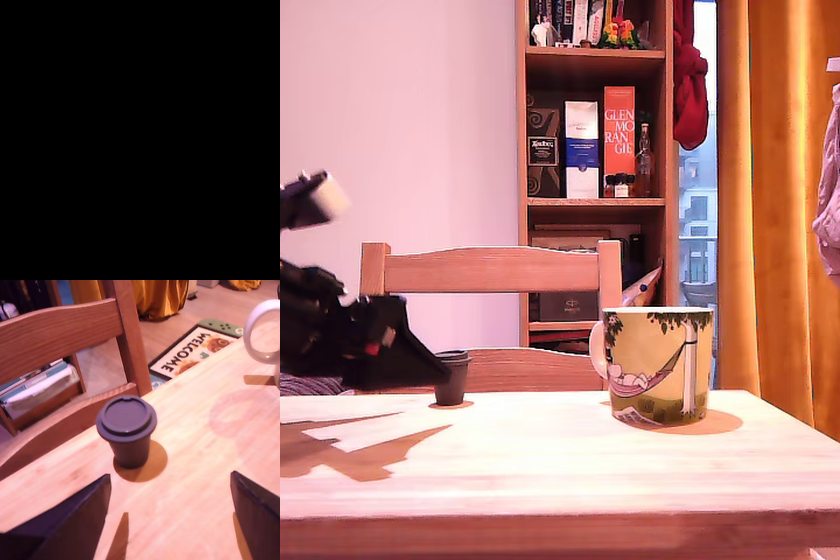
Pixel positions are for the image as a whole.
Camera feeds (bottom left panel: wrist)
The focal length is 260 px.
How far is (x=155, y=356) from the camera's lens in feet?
5.087

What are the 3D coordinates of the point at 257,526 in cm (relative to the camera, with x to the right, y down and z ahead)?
(4.3, 3.9, 9.4)

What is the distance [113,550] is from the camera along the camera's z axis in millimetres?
143

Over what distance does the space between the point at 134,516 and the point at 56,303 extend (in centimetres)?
109.8

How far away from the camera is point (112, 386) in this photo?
4.574 ft

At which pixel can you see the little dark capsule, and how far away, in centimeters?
[126, 430], 14.7 centimeters

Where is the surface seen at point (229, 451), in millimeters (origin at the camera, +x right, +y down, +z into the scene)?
(63, 22, 182)

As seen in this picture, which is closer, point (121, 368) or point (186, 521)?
point (186, 521)

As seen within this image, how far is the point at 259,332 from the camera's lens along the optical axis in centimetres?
29.4

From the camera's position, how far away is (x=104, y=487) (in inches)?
4.60

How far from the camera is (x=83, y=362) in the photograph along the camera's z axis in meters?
1.554

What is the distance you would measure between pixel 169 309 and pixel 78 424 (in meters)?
1.674

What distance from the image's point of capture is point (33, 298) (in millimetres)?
1019

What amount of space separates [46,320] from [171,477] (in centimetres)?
24.7

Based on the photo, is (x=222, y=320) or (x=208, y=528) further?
(x=222, y=320)

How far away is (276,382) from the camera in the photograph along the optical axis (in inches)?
8.97

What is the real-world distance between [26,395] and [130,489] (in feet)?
3.570
